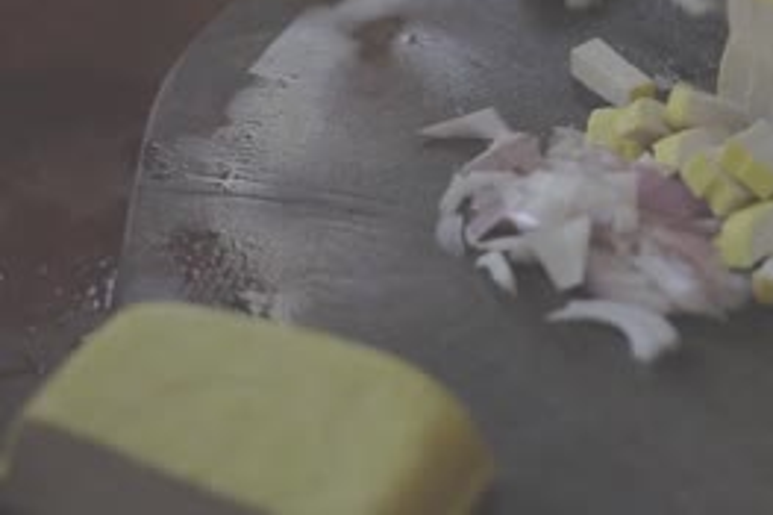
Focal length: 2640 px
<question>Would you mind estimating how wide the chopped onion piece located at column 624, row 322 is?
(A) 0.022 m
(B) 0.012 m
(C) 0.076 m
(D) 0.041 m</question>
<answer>(B)</answer>
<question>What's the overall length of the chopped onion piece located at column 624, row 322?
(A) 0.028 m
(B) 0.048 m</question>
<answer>(A)</answer>
